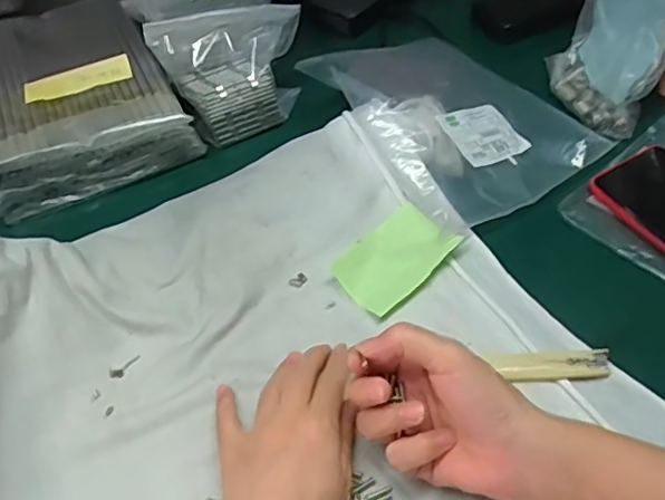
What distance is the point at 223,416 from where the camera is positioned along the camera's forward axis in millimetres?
401

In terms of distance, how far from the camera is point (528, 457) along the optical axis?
0.325 m

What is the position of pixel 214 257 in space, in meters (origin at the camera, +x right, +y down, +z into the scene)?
(-0.094, 0.006, 0.503)

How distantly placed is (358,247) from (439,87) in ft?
0.677

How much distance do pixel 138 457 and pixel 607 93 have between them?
51.8 centimetres

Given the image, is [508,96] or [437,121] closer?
[437,121]

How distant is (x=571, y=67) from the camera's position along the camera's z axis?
0.637m

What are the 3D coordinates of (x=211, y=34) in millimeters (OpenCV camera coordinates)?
(-112, -200, 581)

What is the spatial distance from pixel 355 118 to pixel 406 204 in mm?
92

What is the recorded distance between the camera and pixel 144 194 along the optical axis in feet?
1.980

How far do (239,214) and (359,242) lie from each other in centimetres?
10.3

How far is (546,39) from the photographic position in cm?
68.6

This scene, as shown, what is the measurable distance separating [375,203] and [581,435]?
0.859 ft

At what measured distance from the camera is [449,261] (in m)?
0.497

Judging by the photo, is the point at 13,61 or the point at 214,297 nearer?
the point at 214,297

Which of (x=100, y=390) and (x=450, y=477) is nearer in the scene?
(x=450, y=477)

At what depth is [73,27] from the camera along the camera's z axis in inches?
27.82

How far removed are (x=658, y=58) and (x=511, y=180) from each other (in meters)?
0.172

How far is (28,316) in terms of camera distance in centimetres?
44.5

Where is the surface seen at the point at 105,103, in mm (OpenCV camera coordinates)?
(-208, -134, 575)

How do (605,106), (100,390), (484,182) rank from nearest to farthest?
1. (100,390)
2. (484,182)
3. (605,106)

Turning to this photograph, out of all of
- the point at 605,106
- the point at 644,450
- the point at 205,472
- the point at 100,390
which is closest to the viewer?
the point at 644,450

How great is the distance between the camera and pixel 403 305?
47.5 centimetres
